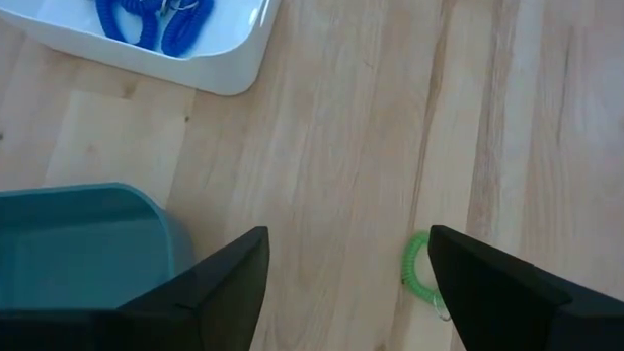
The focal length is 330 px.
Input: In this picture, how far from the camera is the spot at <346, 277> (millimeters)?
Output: 235 mm.
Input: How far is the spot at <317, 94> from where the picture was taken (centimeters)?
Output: 26.1 cm.
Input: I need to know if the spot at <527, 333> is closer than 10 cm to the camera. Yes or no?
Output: Yes.
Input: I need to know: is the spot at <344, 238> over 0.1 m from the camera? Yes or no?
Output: Yes.
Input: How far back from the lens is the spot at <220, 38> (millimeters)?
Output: 262 mm.
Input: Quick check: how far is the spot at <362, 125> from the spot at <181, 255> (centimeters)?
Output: 15.9 cm.
